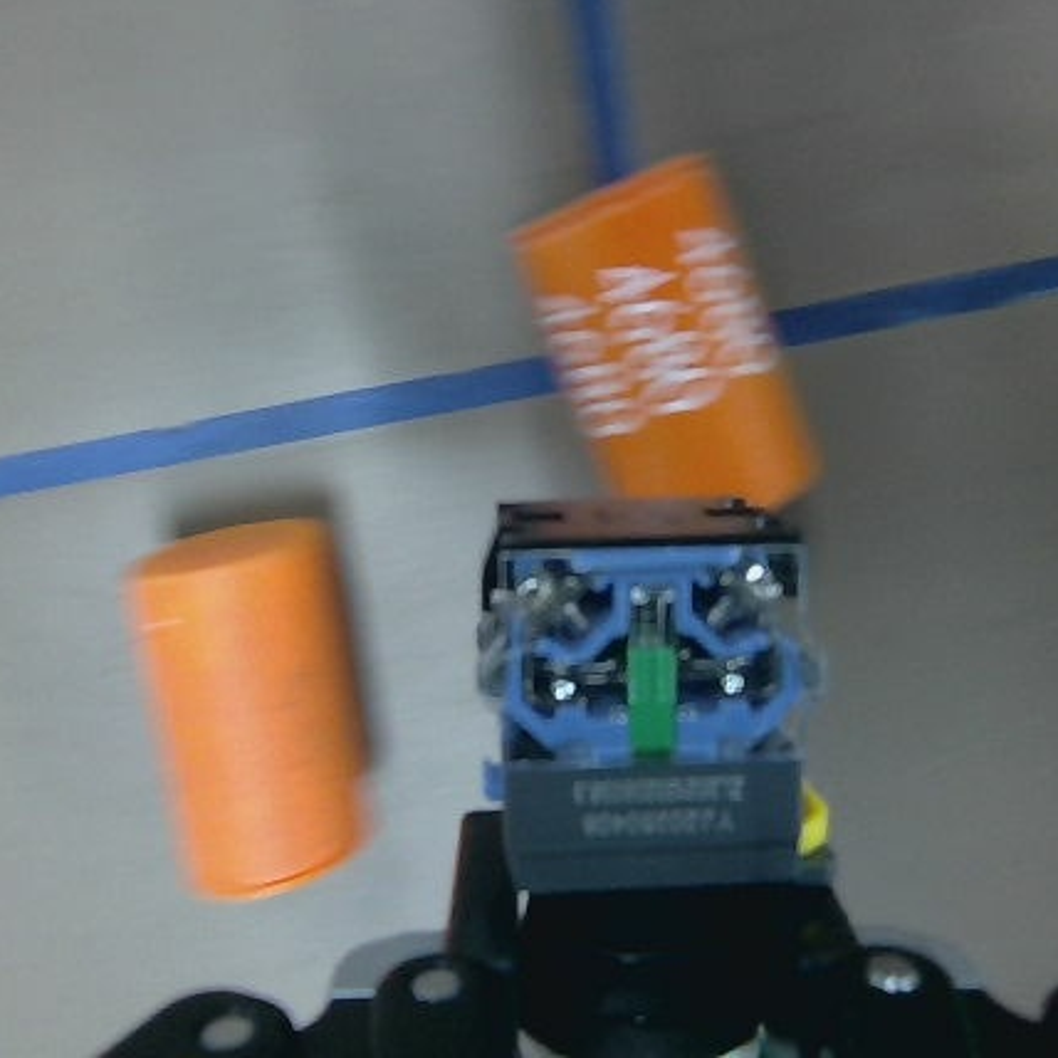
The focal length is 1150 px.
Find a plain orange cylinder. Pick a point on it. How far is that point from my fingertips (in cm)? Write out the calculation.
Where the fingertips would meet: pixel (627, 880), depth ~ 16.0 cm
Plain orange cylinder: pixel (238, 611), depth ~ 26.8 cm
Forward = object depth - fingertip depth = 26.8 - 16.0 = 10.8 cm
Right of the fingertips ~ -8.2 cm
Down from the fingertips ~ -2.4 cm
Straight-line distance = sqrt(forward**2 + right**2 + down**2) = sqrt(10.8**2 + (-8.2)**2 + (-2.4)**2) = 13.8 cm
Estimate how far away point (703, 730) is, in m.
0.137
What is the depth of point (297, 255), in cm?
28.9
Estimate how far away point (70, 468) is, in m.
0.297
